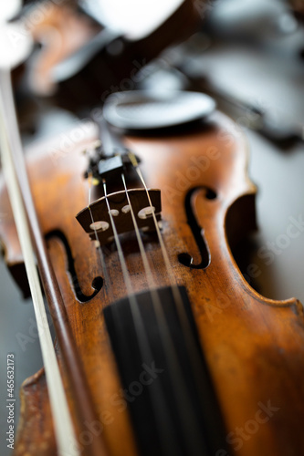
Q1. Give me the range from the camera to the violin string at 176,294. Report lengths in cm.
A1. 27cm

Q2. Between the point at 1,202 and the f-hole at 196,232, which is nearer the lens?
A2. The f-hole at 196,232

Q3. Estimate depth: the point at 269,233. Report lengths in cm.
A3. 35cm

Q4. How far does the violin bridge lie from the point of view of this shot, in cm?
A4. 30cm

